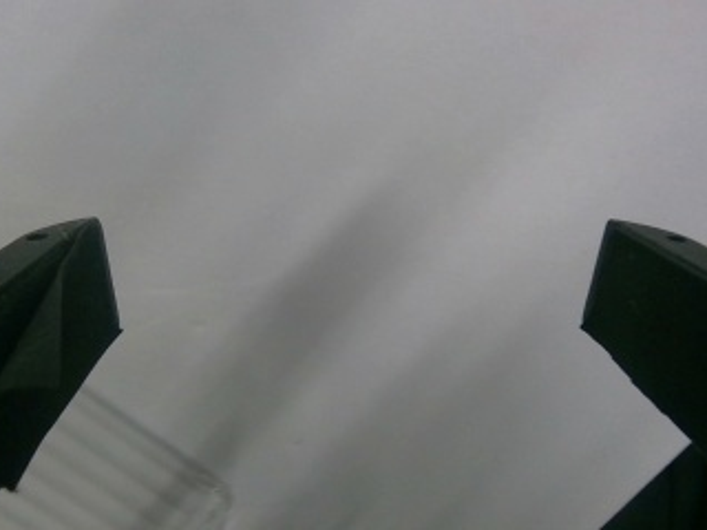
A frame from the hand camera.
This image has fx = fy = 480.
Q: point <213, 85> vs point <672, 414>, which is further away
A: point <213, 85>
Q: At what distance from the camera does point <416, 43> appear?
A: 15.8 cm
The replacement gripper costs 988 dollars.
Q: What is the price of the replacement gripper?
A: 988 dollars
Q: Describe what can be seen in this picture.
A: Two black gripper fingers frame a plain pale surface with soft shadows, and a clear or whitish ridged object is partly visible at the lower left.
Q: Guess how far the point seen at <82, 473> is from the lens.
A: 16.9 cm
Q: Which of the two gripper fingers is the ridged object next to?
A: The left one
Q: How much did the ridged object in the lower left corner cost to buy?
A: The photo can't show what it cost.
